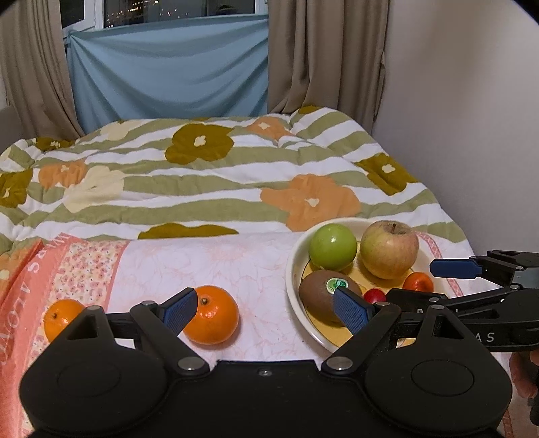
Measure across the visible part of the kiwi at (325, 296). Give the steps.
Real size ≈ 5.0 cm
Opposite edges: (314, 316), (340, 273)
Size in pixels = sqrt((340 - 314)^2 + (316 - 273)^2) = 50 px
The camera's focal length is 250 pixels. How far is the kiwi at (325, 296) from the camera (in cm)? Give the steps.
Distance from the camera = focal length * real size / size in pixels = 250 * 5.0 / 50 = 25.0 cm
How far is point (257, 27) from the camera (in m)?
1.001
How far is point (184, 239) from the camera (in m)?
0.338
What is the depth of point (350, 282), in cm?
23.4
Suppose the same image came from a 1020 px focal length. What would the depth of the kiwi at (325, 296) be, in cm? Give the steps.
Distance from the camera = focal length * real size / size in pixels = 1020 * 5.0 / 50 = 102.0 cm
